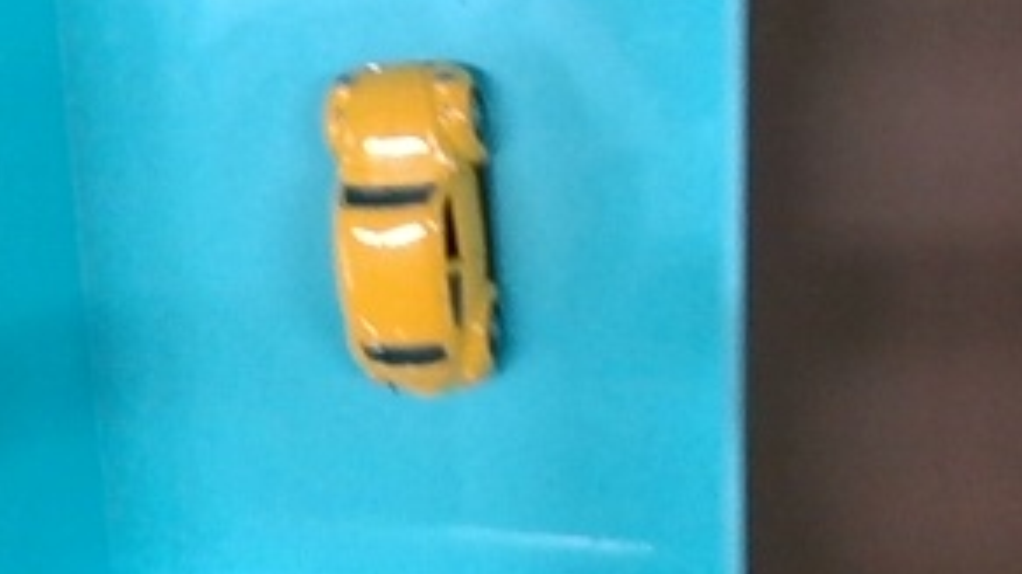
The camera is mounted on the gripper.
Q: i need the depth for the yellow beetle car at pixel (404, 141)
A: 16.0 in
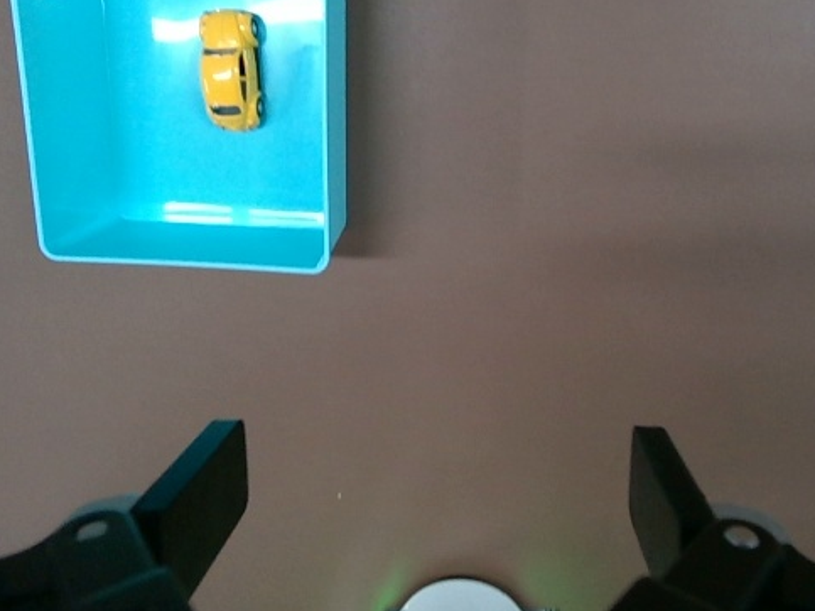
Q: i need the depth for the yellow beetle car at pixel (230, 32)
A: 22.0 in
